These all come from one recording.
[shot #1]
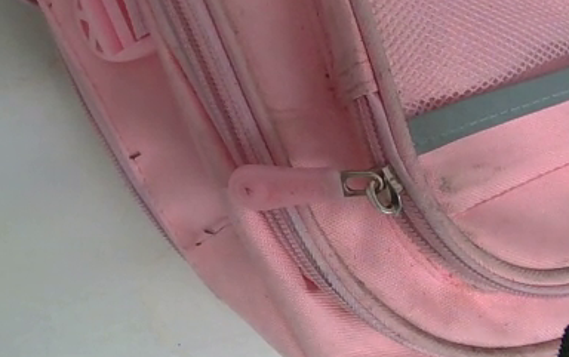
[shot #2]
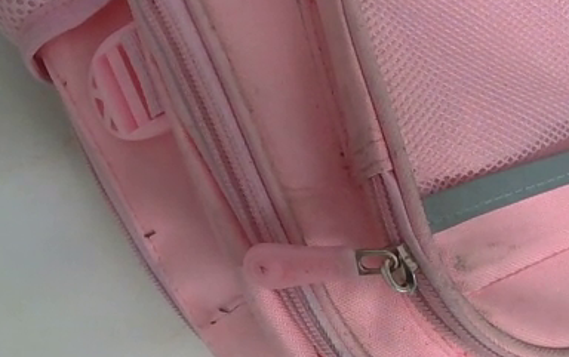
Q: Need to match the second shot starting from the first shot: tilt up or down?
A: Up.
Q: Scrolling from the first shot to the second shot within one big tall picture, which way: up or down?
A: Up.
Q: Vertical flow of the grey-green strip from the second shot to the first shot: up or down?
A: Up.
